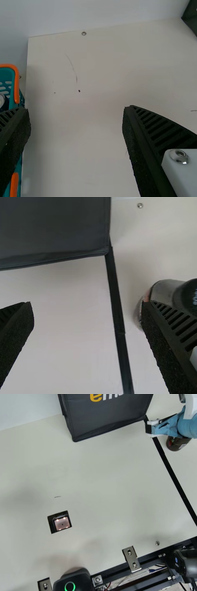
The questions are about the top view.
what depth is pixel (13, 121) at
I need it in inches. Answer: It's 3.8 in away.
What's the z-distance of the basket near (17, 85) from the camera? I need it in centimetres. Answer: Its depth is about 30.6 cm.
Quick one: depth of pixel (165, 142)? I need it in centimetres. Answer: Estimated at 8.4 cm.
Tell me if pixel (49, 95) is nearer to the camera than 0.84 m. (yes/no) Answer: yes
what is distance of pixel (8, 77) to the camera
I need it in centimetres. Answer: It's 37.5 cm away.
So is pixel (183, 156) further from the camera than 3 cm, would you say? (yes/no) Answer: yes
